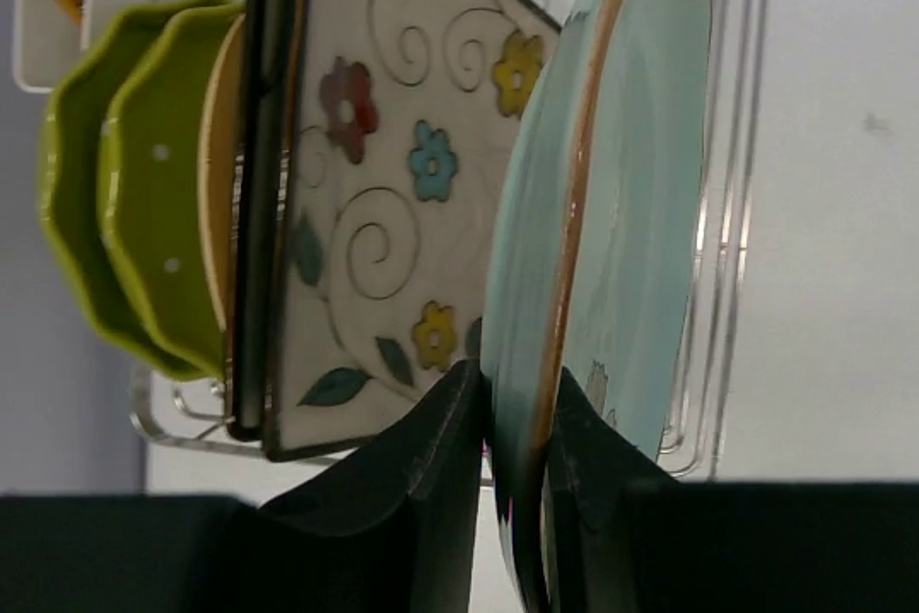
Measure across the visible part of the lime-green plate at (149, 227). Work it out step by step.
Real size: about 13.9 cm
Opposite edges: (157, 344), (174, 16)
Size in pixels = sqrt((174 - 157)^2 + (344 - 16)^2) = 328 px
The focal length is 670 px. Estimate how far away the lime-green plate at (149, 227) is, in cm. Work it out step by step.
Distance from the camera = focal length * real size / size in pixels = 670 * 13.9 / 328 = 28.4 cm
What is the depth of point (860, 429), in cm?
41.5
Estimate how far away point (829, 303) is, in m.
0.415
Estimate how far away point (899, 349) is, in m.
0.411
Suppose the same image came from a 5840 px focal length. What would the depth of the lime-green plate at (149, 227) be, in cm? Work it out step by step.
Distance from the camera = focal length * real size / size in pixels = 5840 * 13.9 / 328 = 247.5 cm
